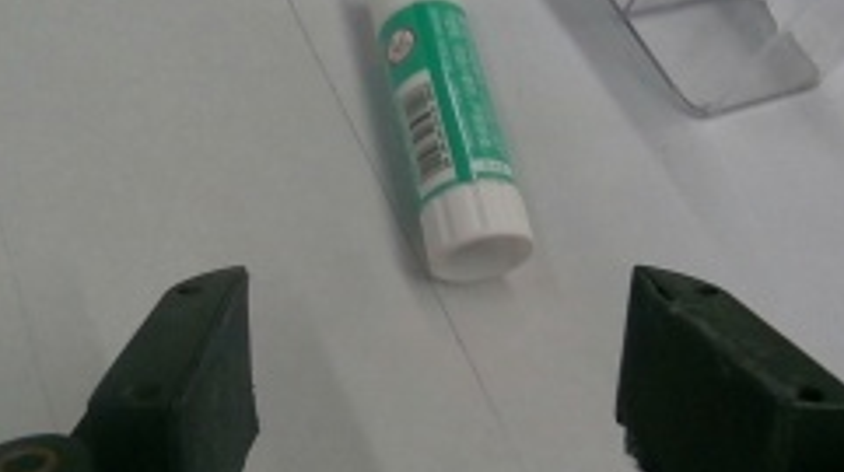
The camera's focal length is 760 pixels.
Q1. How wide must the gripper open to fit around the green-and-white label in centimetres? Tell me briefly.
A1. roughly 2.2 cm

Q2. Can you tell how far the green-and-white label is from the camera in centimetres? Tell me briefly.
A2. I'd estimate 18.1 cm.

